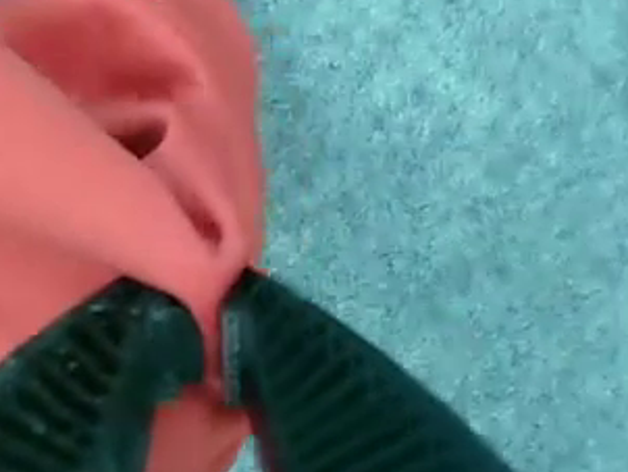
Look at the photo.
camera to the surface at (317,464) distance pls
=> About 98 mm
please estimate depth for the surface at (15,439)
=> About 96 mm
The surface at (260,15) to the surface at (154,325), how far?
=> About 105 mm
Distance, the surface at (15,439) to the surface at (288,319)?
=> About 39 mm
Please report the distance between the lens and the surface at (260,15).
=> About 206 mm
The surface at (317,464) and the surface at (275,300): distance?
=> About 33 mm
So how far away from us is the surface at (275,300) in this picture?
=> About 127 mm
Quick one: depth of the surface at (541,327)?
=> About 253 mm
